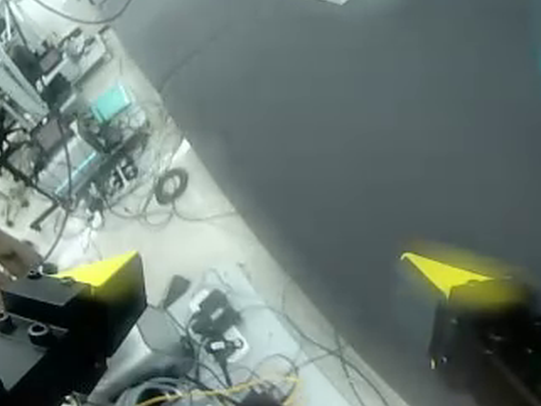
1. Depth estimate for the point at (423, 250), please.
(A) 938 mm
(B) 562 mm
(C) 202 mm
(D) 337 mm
(D) 337 mm
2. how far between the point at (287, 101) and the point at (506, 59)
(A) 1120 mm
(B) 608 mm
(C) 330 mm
(C) 330 mm
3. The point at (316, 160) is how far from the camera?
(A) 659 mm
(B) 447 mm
(B) 447 mm
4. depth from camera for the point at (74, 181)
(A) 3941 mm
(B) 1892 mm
(B) 1892 mm
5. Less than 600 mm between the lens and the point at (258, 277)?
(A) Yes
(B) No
(B) No
